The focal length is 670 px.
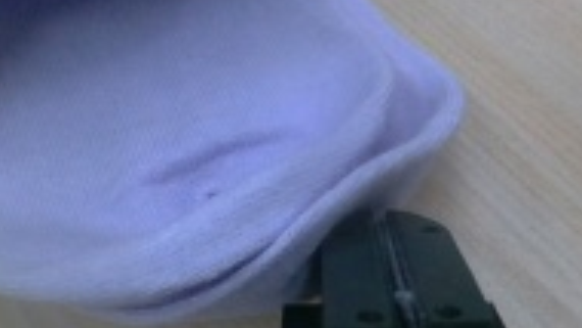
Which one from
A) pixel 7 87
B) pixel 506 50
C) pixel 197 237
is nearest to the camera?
pixel 197 237

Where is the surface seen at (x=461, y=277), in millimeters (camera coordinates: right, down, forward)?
(20, 13, 77)

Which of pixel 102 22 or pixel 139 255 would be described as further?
pixel 102 22

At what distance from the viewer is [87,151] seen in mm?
103

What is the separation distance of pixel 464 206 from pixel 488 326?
5.3cm

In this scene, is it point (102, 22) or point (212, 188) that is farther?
point (102, 22)

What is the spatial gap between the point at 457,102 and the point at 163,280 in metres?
0.054

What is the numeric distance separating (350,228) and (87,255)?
0.036m

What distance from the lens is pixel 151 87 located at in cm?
11.1

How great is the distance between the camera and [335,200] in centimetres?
8.8

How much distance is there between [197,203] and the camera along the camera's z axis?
0.302 ft

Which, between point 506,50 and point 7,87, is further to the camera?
point 506,50

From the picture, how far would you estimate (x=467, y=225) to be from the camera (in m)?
0.118

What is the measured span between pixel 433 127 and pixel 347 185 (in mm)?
19

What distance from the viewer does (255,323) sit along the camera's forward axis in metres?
0.107

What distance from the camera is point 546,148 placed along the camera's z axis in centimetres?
12.5

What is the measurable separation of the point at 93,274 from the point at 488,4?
10.3cm

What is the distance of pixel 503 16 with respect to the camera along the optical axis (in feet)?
0.473

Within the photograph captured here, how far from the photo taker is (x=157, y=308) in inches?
3.41

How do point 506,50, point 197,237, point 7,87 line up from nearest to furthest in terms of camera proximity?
point 197,237 → point 7,87 → point 506,50

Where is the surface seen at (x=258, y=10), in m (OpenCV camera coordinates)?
(-0.005, -0.027, 0.122)

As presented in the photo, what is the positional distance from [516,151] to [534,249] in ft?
0.068

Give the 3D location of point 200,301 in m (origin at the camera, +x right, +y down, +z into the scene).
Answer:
(-0.012, 0.018, 0.085)
